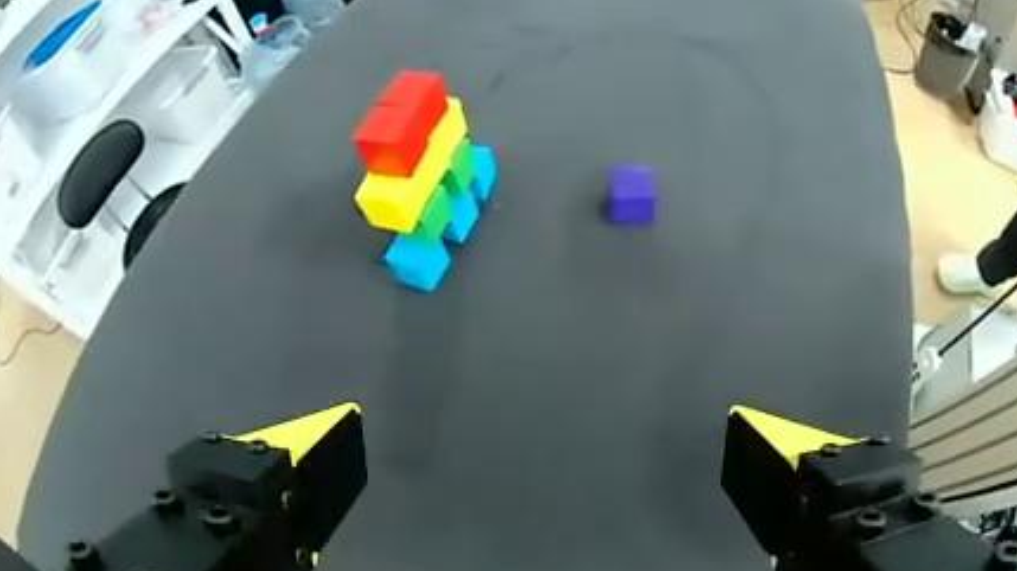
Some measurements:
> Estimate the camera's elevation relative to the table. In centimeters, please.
~29.5 centimetres.
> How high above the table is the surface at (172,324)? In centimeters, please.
~0.0 centimetres.
